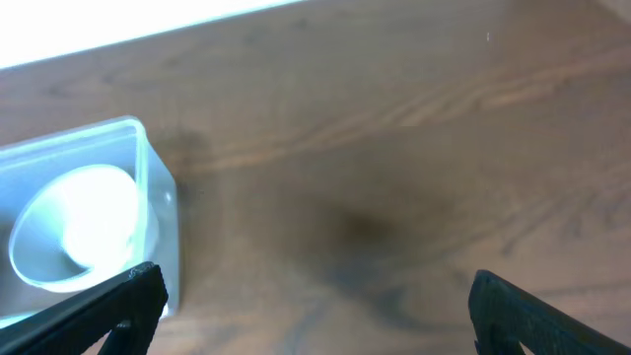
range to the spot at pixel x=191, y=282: 32cm.
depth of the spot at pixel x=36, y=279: 27cm.
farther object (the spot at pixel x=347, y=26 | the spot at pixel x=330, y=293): The spot at pixel x=347, y=26.
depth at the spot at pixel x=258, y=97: 45cm.
